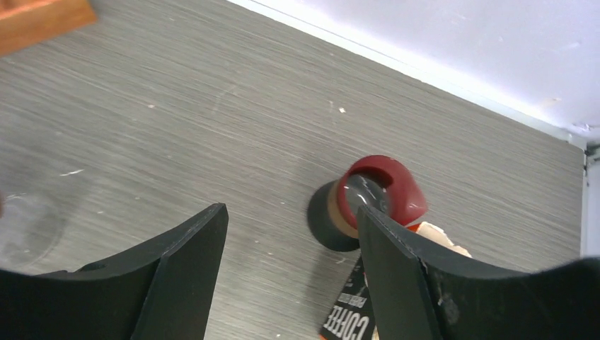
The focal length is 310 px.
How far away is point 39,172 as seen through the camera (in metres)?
0.358

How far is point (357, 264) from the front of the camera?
1.223 feet

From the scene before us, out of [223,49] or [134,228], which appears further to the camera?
[223,49]

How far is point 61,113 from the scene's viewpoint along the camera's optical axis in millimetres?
382

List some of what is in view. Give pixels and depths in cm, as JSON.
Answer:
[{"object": "coffee packet", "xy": [350, 319], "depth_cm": 29.2}]

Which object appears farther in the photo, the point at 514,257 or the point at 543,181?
the point at 543,181

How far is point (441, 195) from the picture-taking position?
42.8 centimetres

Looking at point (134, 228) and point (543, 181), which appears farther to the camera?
point (543, 181)

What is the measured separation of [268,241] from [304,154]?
12.5cm

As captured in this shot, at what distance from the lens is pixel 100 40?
420 millimetres

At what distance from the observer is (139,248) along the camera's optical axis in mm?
90

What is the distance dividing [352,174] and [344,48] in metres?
0.271

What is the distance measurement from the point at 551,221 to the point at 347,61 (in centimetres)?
38.4

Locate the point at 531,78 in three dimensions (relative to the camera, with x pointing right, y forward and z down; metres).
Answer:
(0.349, 0.449, -0.142)

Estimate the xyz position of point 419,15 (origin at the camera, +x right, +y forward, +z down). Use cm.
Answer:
(17.2, 42.4, -22.1)

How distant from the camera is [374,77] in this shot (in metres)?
0.471

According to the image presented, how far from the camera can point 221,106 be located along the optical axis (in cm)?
41.8

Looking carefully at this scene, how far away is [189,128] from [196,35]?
0.149m
